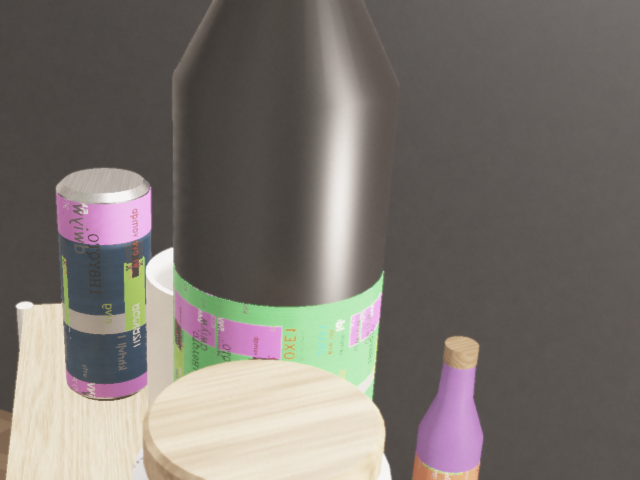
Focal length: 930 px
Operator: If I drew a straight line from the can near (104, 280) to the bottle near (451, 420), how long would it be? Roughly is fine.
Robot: The segment joining the can near (104, 280) and the bottle near (451, 420) has a length of 41 cm.
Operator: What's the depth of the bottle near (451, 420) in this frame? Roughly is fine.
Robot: The depth of the bottle near (451, 420) is 84 cm.
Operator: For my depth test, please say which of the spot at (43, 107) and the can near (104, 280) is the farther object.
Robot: Between the spot at (43, 107) and the can near (104, 280), the more distant from the lens is the spot at (43, 107).
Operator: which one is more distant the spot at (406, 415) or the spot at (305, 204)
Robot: From the camera's viewpoint, the farther of the spot at (406, 415) and the spot at (305, 204) is the spot at (406, 415).
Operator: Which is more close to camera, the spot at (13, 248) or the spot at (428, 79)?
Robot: Looking at the spot at (13, 248) and the spot at (428, 79), the camera sits closer to the spot at (428, 79).
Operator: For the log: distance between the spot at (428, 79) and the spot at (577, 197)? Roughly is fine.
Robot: The segment joining the spot at (428, 79) and the spot at (577, 197) has a length of 21 cm.
